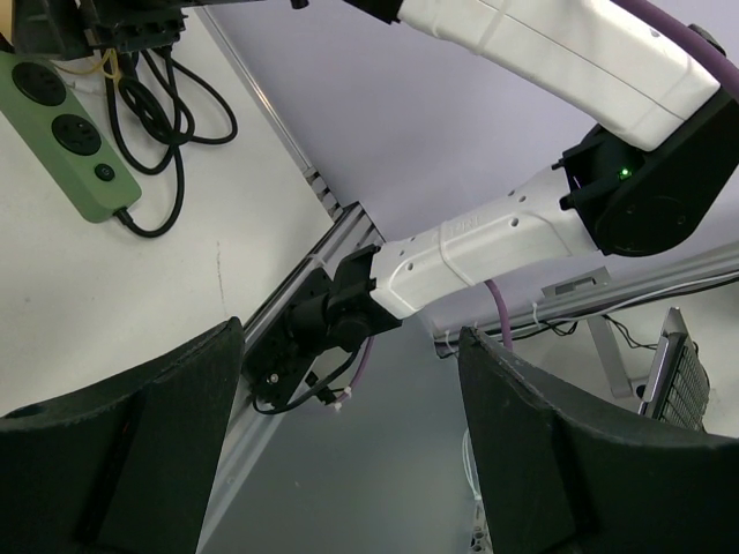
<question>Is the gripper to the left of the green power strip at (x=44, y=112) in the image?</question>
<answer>no</answer>
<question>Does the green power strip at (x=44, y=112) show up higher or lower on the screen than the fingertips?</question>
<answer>higher</answer>
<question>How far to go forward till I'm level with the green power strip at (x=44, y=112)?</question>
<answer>approximately 246 millimetres</answer>
